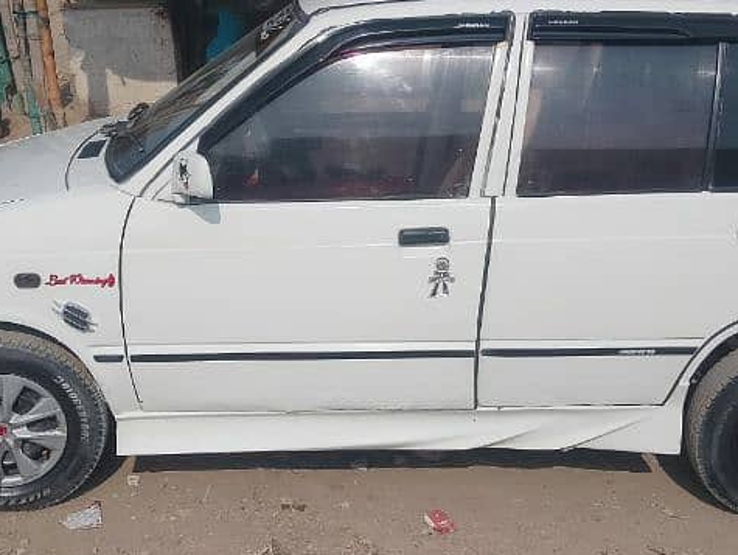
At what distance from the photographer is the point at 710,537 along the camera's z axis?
3.61 m

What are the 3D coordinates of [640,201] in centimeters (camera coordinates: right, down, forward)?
(90, -25, 331)

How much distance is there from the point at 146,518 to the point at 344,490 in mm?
748

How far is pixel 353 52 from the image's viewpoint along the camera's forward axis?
131 inches

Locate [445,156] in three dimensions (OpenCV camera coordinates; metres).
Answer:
(0.25, -0.41, 3.33)

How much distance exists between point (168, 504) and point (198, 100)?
4.95 ft

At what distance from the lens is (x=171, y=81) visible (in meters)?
8.77

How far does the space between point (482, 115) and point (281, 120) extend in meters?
0.67

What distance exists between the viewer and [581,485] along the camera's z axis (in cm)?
391

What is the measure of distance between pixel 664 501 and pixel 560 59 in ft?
5.66

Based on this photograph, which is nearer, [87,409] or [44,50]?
[87,409]

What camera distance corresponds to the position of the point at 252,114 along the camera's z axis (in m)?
3.32

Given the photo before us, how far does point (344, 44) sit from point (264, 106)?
336mm

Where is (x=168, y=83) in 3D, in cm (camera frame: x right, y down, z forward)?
(-178, -173, 882)

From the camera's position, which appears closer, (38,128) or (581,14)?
(581,14)

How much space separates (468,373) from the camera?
3456mm

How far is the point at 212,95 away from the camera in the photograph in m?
3.43

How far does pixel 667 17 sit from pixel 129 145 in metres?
1.97

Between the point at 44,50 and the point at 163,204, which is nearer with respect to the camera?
the point at 163,204

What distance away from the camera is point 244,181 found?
131 inches

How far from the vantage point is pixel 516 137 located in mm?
3312
